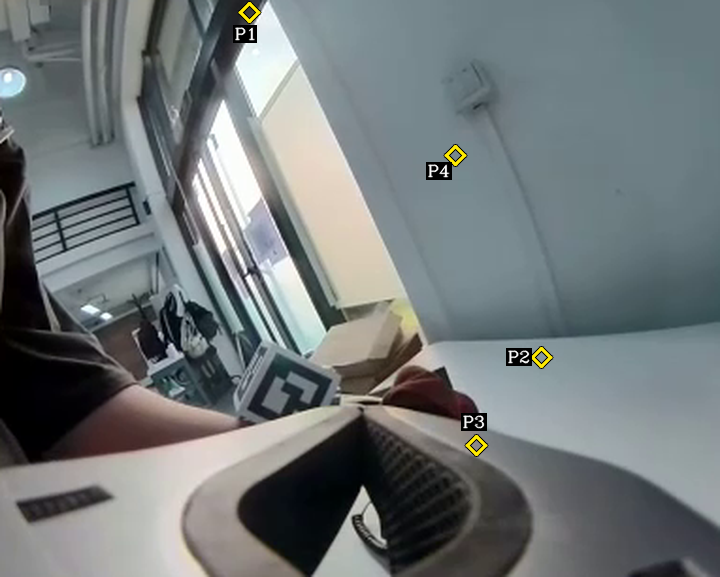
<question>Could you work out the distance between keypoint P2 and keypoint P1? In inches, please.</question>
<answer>74.3</answer>
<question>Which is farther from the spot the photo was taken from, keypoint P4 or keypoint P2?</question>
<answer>keypoint P4</answer>
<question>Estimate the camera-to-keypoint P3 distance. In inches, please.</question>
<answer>2.4</answer>
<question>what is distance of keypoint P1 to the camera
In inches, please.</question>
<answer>40.8</answer>
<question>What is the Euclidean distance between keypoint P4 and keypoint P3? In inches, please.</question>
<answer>23.8</answer>
